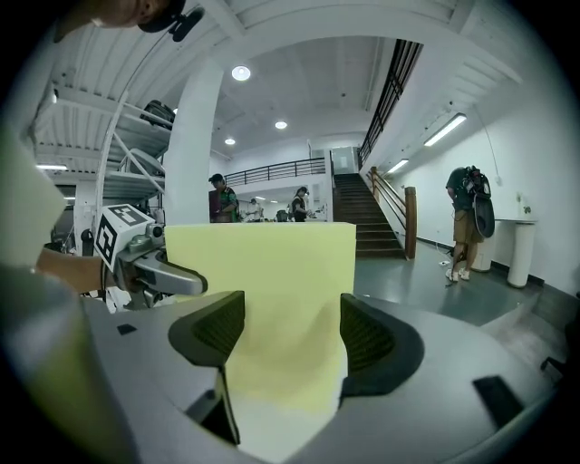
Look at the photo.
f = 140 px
In camera coordinates, the spot at (415,278) has a depth of 1.33 meters.
Comparing the spot at (371,164) with the spot at (328,117), the object at greater depth is the spot at (328,117).
The spot at (284,134) appears at a camera distance of 6.19 meters.
A string stretched from the spot at (415,278) to the spot at (358,175) would measure 5.09 meters.
The estimated depth of the spot at (230,123) from the camera is 5.14 meters.
The spot at (358,175) has a depth from the camera of 5.35 meters.
Along the camera's viewing axis, the spot at (391,280) is 1.43 meters out.
A straight line from the spot at (284,134) to the spot at (391,280) would be 7.32 meters long.
